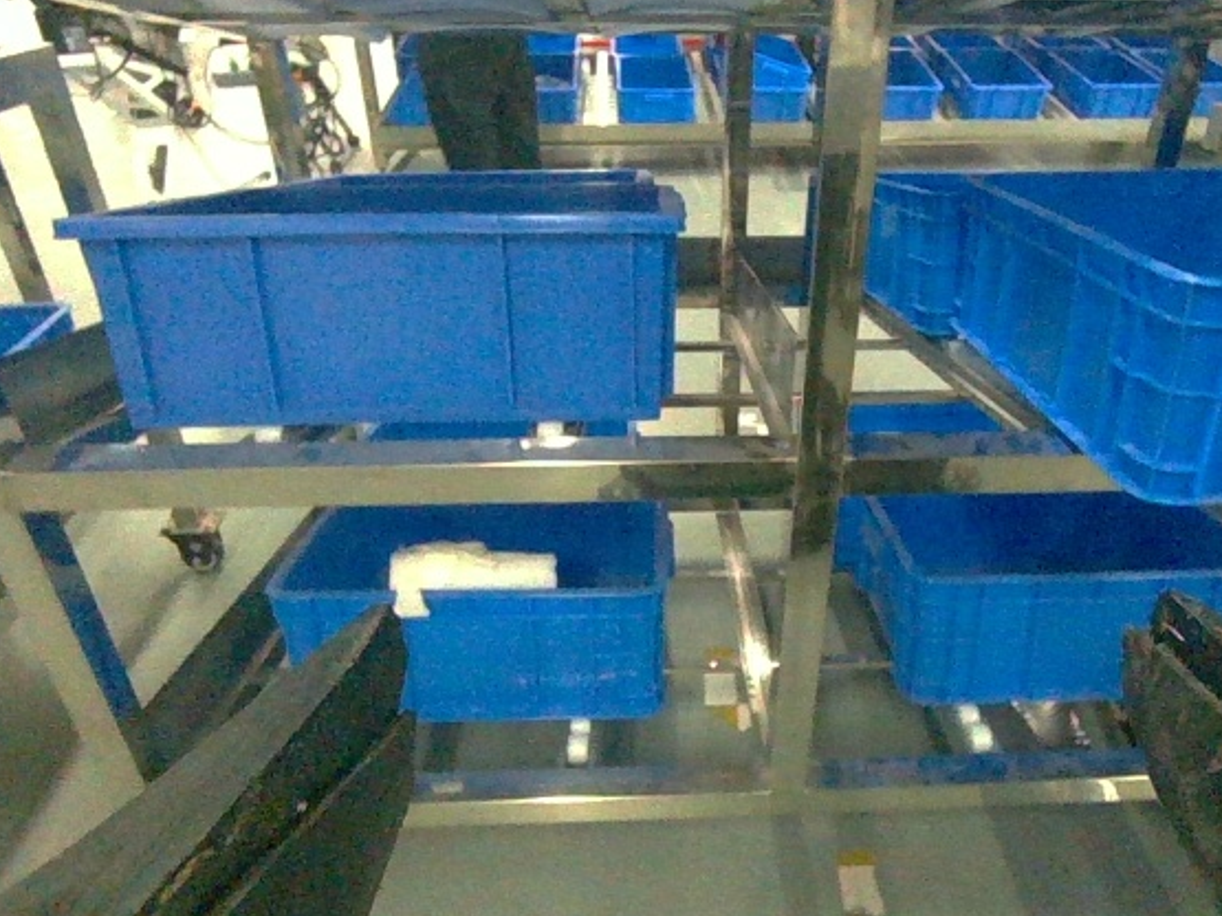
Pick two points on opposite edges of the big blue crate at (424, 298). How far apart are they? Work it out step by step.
Actual size ~ 44.8 cm
Endpoints: (101, 305), (673, 294)
Apparent size = sqrt((673 - 101)**2 + (305 - 294)**2) = 572 px
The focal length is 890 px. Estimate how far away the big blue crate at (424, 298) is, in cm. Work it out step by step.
Distance from the camera = focal length * actual size / apparent size = 890 * 44.8 / 572 = 69.7 cm
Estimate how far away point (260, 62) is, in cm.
119.4
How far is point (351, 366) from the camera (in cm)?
71.8
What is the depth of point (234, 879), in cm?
6.8
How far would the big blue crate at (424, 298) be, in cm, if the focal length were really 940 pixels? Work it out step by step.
Distance from the camera = focal length * actual size / apparent size = 940 * 44.8 / 572 = 73.6 cm
